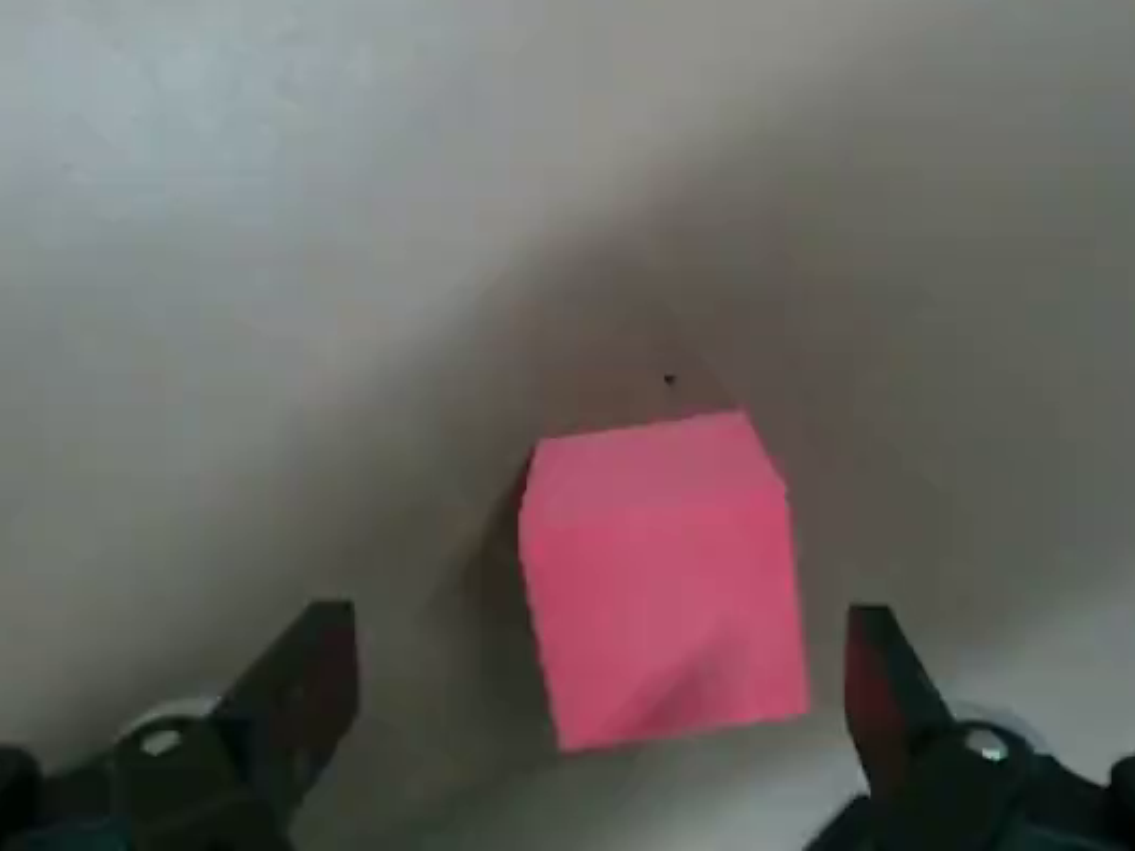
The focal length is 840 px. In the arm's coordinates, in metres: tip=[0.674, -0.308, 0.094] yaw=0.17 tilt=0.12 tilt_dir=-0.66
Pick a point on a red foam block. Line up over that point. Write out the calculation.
Red foam block: pixel (663, 577)
Going straight down, the gripper lands at: (604, 544)
Gap right in the picture ~ 0.013 m
Gap up in the picture ~ -0.008 m
Picture right, in the arm's axes = (cos(yaw), sin(yaw)) = (cos(0.17), sin(0.17)) = (0.986, 0.169)
Picture up, in the arm's axes = (-sin(yaw), cos(yaw)) = (-0.169, 0.986)
Move = gap right * picture right + gap up * picture up = 0.013 * (0.986, 0.169) + (-0.008) * (-0.169, 0.986) = (0.014, -0.006) m
New position = tip + move = (0.674, -0.308) + (0.014, -0.006) = (0.688, -0.314) m
Length of the move = sqrt(0.014**2 + (-0.006)**2) = 0.015 m
Lined up to begin with (within 0.02 m)? 0.015 < 0.02, so yes
